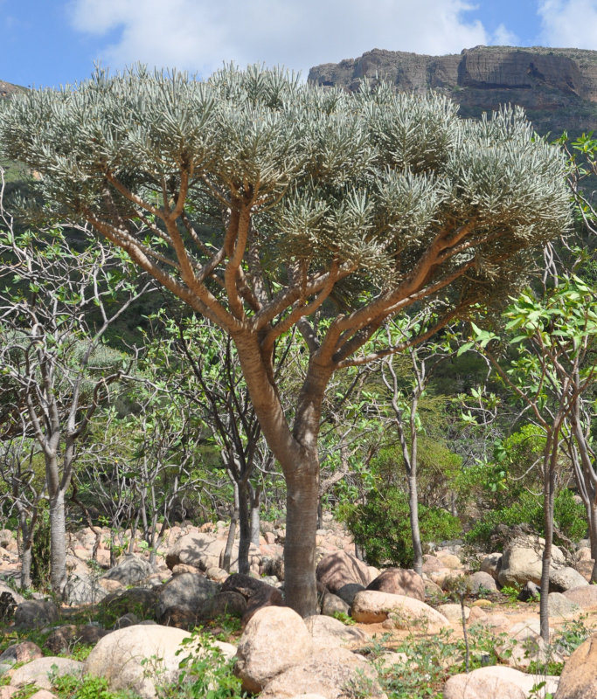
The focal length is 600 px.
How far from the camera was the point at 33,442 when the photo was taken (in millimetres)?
10281

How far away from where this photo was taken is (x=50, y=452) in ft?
24.2

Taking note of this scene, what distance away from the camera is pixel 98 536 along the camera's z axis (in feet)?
33.7

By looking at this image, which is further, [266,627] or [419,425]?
[419,425]

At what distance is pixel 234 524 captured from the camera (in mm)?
10859

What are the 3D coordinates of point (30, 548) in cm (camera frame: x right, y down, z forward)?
(-423, 314, 950)

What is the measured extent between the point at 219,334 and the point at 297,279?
4153 mm

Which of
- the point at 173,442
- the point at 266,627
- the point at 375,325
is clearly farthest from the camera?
the point at 173,442

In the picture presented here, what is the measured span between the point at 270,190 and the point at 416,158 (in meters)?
1.66

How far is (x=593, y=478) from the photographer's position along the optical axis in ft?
22.3

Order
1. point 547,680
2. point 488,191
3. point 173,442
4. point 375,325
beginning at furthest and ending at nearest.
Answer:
point 173,442 > point 375,325 > point 488,191 > point 547,680

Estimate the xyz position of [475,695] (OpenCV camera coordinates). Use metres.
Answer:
(0.97, 1.89, 3.29)

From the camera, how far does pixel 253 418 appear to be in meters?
7.98

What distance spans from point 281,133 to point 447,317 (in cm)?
276

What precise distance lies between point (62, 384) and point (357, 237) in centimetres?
738

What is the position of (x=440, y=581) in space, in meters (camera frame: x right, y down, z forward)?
(2.37, 3.87, 10.04)

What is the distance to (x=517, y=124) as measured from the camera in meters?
5.60

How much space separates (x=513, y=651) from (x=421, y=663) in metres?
0.77

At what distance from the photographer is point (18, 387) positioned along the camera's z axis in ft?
29.2

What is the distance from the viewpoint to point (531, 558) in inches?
350

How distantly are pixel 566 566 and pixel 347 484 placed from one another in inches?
164

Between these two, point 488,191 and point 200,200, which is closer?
point 488,191

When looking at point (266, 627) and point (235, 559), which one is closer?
point (266, 627)
